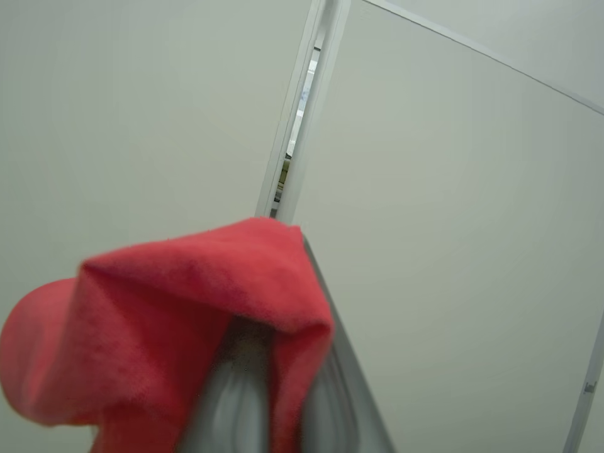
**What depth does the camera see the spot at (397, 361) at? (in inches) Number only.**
29.5

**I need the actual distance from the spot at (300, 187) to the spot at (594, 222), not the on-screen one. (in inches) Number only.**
36.0

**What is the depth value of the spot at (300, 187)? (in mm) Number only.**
646

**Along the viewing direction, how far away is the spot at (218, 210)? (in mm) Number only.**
600

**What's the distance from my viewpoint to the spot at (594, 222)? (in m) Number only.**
0.919

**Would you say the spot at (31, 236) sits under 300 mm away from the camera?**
no

